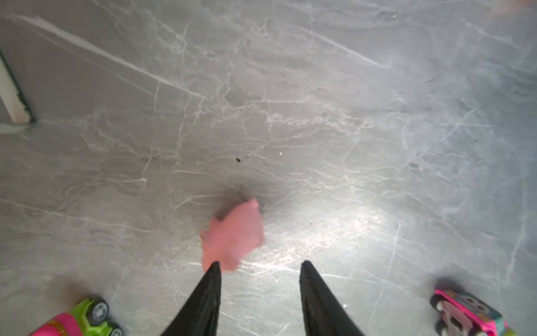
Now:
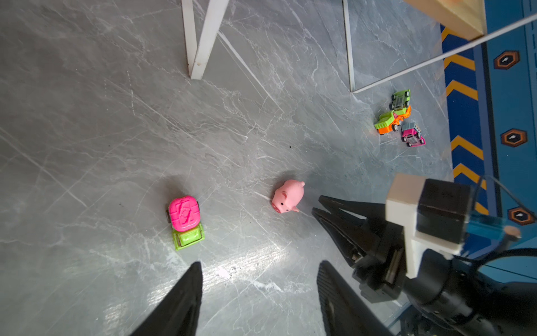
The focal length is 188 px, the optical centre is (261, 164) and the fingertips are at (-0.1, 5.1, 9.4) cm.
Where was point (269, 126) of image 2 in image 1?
[180, 141]
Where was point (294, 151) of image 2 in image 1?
[252, 164]
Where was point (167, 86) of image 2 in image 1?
[4, 159]
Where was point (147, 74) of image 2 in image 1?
out of view
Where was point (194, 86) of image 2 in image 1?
[34, 138]
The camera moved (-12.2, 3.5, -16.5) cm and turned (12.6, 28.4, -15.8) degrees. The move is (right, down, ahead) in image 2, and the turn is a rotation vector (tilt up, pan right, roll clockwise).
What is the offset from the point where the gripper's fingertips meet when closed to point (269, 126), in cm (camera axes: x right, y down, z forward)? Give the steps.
In image 1: (180, 141)
Lens distortion: small
With the camera's turn undone = (180, 141) rotated by (-12.6, -28.4, 15.8) degrees = (38, 135)
Parallax in x = 38 - 269 = -231 px
Pixels from centre = 38 - 261 = -223 px
Depth = (focal length * move right - pixels from centre * move ahead) / parallax = (188 * (-12.2) - (-223) * (-16.5)) / (-231) = (-2293.6 - 3679.5) / (-231) = -5973.1 / (-231) = 25.9 cm
Right of the camera: about 1.0 cm
Down from the camera: about -4.9 cm
Offset = (right, down, depth) - fingertips = (1.0, -4.9, 25.9) - (-0.1, 5.1, 9.4) = (1.1, -10.0, 16.5) cm
Would the fingertips close on that exact spot? no
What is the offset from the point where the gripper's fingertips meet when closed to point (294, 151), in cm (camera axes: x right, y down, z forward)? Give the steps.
In image 1: (252, 164)
Lens distortion: small
With the camera's turn undone = (252, 164) rotated by (-12.6, -28.4, 15.8) degrees = (141, 192)
Parallax in x = 141 - 294 = -153 px
Pixels from centre = 141 - 261 = -120 px
Depth = (focal length * move right - pixels from centre * move ahead) / parallax = (188 * (-12.2) - (-120) * (-16.5)) / (-153) = (-2293.6 - 1980) / (-153) = -4273.6 / (-153) = 27.9 cm
Right of the camera = (x - centre x) * depth / focal length = (294 - 261) * 27.9 / 188 = 4.9 cm
Down from the camera = (y - centre y) * depth / focal length = (151 - 164) * 27.9 / 188 = -1.9 cm
Offset = (right, down, depth) - fingertips = (4.9, -1.9, 27.9) - (-0.1, 5.1, 9.4) = (5.0, -7.0, 18.5) cm
Would the fingertips close on that exact spot? no
